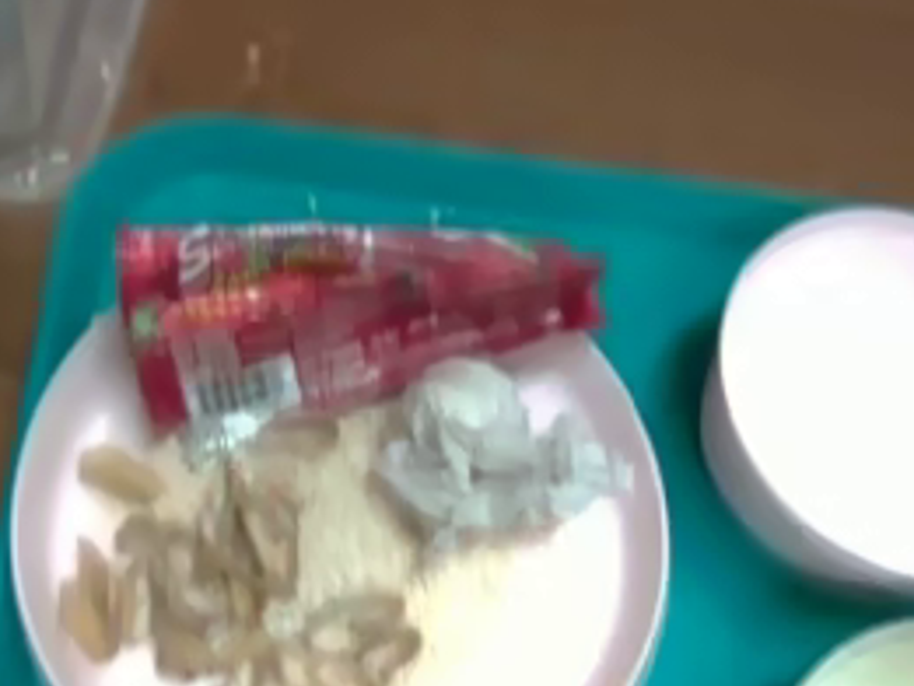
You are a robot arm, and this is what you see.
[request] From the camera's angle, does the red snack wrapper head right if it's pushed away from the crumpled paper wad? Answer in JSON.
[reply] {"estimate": "no"}
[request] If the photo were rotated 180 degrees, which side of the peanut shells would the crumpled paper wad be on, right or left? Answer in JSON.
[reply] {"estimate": "left"}
